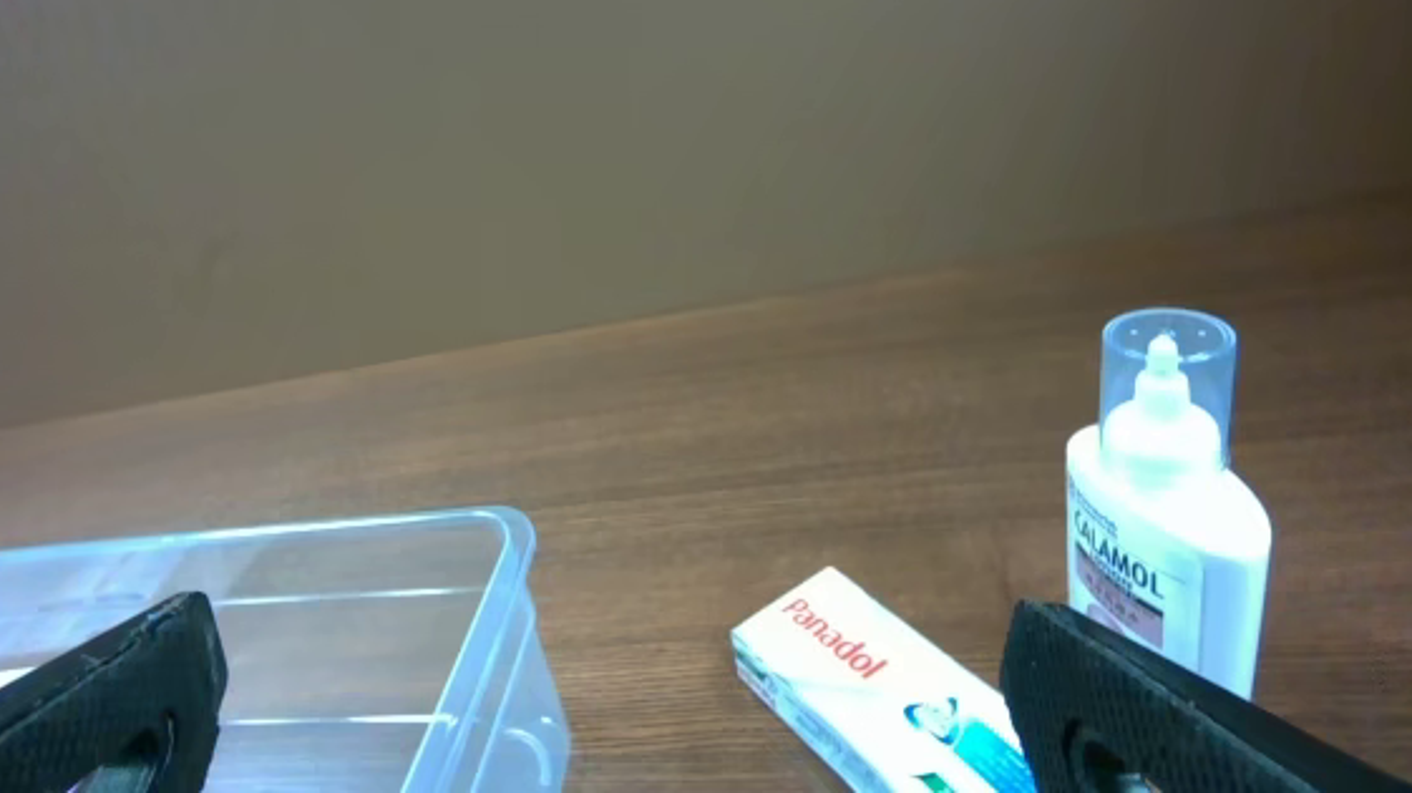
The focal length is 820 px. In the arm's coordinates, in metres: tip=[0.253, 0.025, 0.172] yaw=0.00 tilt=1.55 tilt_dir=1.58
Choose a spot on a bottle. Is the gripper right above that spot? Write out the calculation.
Bottle: pixel (1171, 537)
Spot straight below the gripper: below the image
Gap right in the image ≈ 0.120 m
Gap up in the image ≈ 0.099 m
Image right, in the arm's axes = (cos(yaw), sin(yaw)) = (cos(0.00), sin(0.00)) = (1.000, 0.000)
Image up, in the arm's axes = (-sin(yaw), cos(yaw)) = (0.000, 1.000)
Move = gap right · image right + gap up · image up = 0.120 · (1.000, 0.000) + 0.099 · (0.000, 1.000) = (0.120, 0.099) m
New position = tip + move = (0.253, 0.025) + (0.120, 0.099) = (0.373, 0.124) m
Length of the move = √(0.120² + 0.099²) = 0.156 m
Lined up (within 0.02 m)? 0.156 ≥ 0.02, so no
